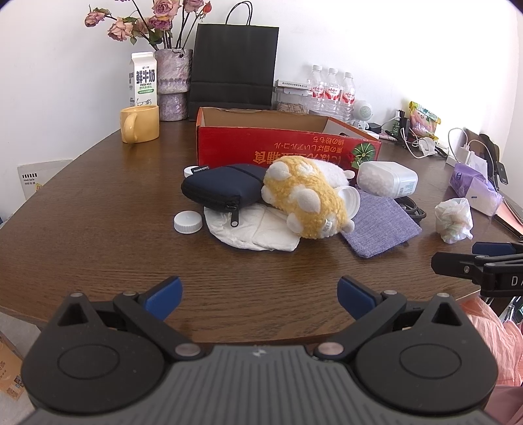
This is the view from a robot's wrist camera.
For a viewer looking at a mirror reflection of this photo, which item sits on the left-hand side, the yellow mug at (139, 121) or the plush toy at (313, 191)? The plush toy.
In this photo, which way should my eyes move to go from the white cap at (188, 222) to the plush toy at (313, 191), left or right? Right.
